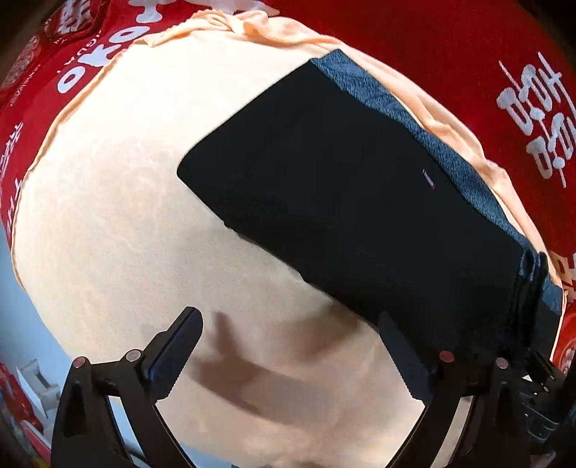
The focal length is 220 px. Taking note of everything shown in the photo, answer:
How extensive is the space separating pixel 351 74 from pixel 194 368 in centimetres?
27.4

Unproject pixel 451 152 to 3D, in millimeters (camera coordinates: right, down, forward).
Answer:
(165, -93, 168)

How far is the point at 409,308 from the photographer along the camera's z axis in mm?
149

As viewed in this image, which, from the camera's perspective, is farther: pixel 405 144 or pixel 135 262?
pixel 405 144

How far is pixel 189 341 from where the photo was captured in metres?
0.093

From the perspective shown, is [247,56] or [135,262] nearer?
[135,262]

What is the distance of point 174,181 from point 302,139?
0.319 ft

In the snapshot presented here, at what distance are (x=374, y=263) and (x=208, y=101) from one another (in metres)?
0.190

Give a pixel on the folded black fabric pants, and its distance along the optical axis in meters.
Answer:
(346,202), 0.147 meters

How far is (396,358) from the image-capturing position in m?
0.083

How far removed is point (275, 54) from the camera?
17.8cm

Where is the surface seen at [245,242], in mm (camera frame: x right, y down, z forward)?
(-30, -2, 148)

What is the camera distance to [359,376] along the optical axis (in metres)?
0.157

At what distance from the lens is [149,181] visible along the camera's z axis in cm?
13.9

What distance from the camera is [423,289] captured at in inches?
5.92

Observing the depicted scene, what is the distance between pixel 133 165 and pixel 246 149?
0.095m

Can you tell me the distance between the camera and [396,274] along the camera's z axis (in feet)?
0.486
